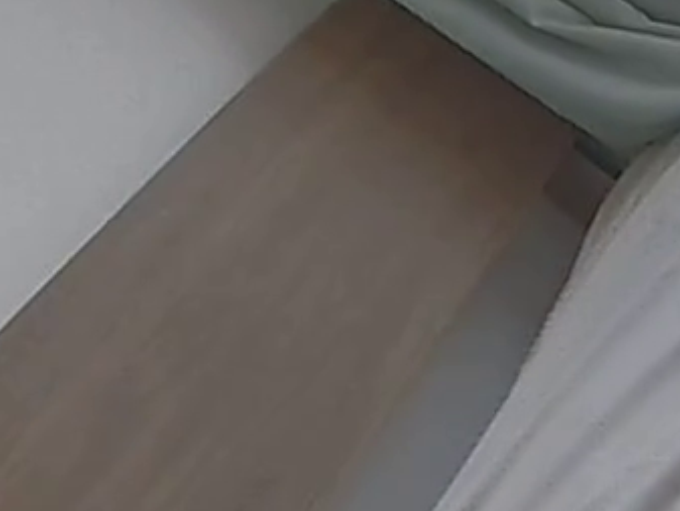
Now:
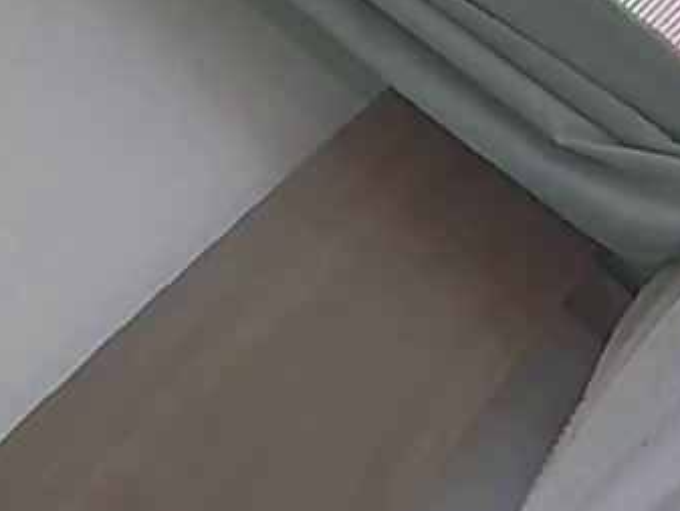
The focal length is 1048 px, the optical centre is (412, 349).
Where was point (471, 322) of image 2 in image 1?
[451, 210]
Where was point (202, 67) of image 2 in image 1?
out of view
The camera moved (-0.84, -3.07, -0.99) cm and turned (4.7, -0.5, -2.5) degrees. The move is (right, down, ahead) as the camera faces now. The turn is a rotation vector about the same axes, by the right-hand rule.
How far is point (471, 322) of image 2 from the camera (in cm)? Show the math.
In image 1: (451, 210)
Lens distortion: small
Without the rotation = (451, 210) rotated by (-4.7, 0.5, 2.5) degrees = (464, 299)
Parallax in y = 299 − 322 = -23 px
Pixels from centre = 299 − 349 = -50 px
Depth = (focal length × move down − pixels from centre × move ahead) / parallax = (1048 × (-3.07) − (-50) × (-0.99)) / (-23) = (-3217.36 − 49.5) / (-23) = -3266.86 / (-23) = 142.0 cm
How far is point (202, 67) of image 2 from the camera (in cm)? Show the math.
In image 1: out of view, so can't triangulate
Depth ≈ 145.5 cm
